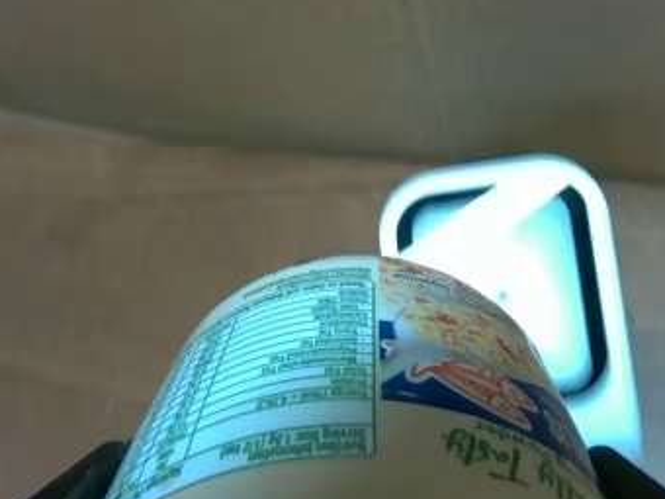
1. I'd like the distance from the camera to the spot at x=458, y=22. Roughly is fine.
26 centimeters.
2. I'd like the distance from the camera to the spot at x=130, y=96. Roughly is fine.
42 centimeters.
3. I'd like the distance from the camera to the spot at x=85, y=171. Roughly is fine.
45 centimeters.
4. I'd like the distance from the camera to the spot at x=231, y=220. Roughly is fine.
39 centimeters.
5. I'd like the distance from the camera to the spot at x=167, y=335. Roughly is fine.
37 centimeters.
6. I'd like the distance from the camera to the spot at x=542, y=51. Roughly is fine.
26 centimeters.
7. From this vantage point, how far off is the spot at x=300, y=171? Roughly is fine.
39 centimeters.
